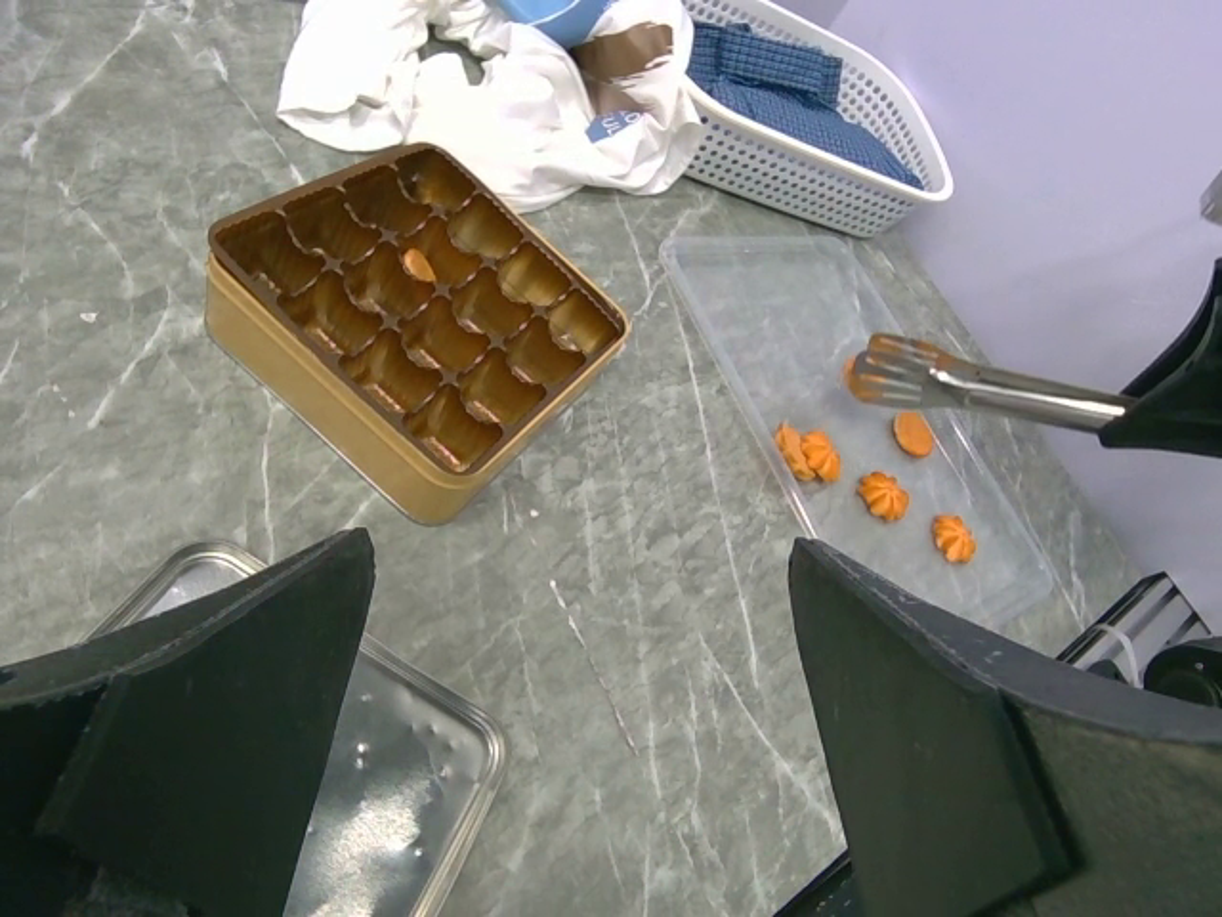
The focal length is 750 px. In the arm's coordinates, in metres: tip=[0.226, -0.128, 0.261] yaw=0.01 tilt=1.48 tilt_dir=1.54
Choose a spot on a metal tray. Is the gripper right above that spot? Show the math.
Metal tray: pixel (413, 774)
Where the gripper would land: (352, 775)
Error right in the picture ≈ 0.028 m
Error up in the picture ≈ 0.003 m
Picture right, in the arm's axes = (cos(yaw), sin(yaw)) = (cos(0.01), sin(0.01)) = (1.000, 0.010)
Picture up, in the arm's axes = (-sin(yaw), cos(yaw)) = (-0.010, 1.000)
Move = error right × picture right + error up × picture up = 0.028 × (1.000, 0.010) + 0.003 × (-0.010, 1.000) = (0.028, 0.003) m
Goal = tip + move = (0.226, -0.128) + (0.028, 0.003) = (0.254, -0.125) m
Distance to move = √(0.028² + 0.003²) = 0.028 m
Lined up (within 0.02 m)? 0.028 ≥ 0.02, so no
